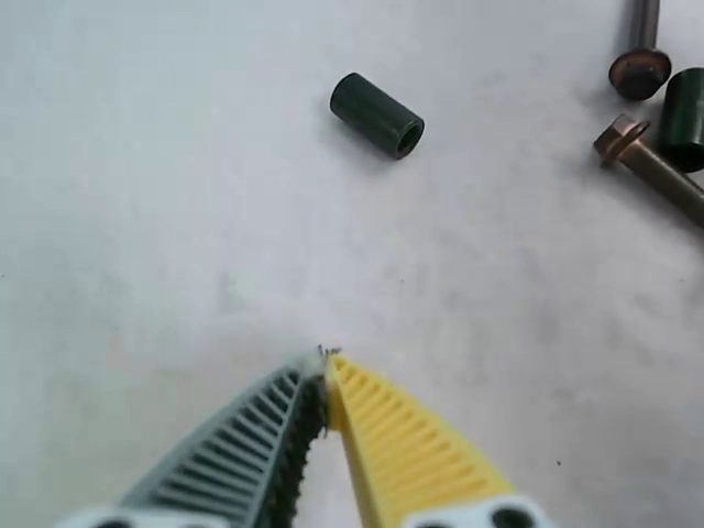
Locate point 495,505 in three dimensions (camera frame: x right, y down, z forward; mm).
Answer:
(22, 37, 77)

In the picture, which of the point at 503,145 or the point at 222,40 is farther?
the point at 222,40

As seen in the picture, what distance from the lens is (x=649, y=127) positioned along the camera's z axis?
0.195 metres

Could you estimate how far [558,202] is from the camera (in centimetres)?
18.7

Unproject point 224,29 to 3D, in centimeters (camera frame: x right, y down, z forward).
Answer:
(-6.1, -11.1, 23.5)

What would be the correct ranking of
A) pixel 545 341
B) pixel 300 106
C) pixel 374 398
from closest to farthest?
pixel 374 398 → pixel 545 341 → pixel 300 106

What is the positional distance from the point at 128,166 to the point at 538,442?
0.189m

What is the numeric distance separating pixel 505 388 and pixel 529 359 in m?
0.013

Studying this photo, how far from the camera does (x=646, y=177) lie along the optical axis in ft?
0.593

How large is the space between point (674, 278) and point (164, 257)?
0.185 metres

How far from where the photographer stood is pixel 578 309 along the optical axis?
17.1cm

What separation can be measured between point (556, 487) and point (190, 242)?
15.2 centimetres

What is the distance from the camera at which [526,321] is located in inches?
6.73

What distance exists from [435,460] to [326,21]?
206mm

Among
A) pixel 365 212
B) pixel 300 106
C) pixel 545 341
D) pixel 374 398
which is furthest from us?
pixel 300 106

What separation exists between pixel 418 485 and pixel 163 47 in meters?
0.227

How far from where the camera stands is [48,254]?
0.645 ft

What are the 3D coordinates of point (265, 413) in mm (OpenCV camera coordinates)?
(-19, 32, 106)

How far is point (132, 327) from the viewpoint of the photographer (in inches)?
7.16

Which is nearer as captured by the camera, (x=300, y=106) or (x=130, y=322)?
(x=130, y=322)

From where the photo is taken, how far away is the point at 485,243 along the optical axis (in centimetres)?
18.3

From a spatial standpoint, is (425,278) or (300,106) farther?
(300,106)

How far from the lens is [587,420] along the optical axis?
0.517 ft
